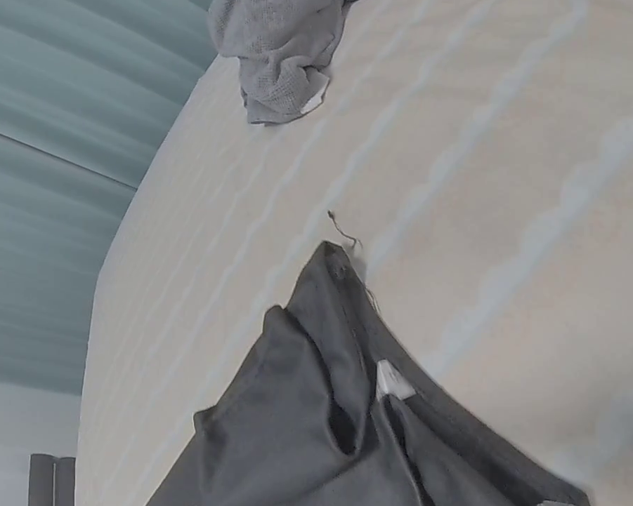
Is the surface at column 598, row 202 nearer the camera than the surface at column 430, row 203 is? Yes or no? Yes
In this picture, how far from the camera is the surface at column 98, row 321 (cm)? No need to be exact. Roughly 107 cm
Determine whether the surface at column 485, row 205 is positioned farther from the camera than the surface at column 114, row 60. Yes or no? No
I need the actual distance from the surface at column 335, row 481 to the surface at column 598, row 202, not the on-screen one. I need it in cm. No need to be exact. Roughly 18 cm
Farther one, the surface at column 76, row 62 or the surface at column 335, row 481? The surface at column 76, row 62
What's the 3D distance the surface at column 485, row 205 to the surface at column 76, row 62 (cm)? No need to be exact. Roughly 162 cm
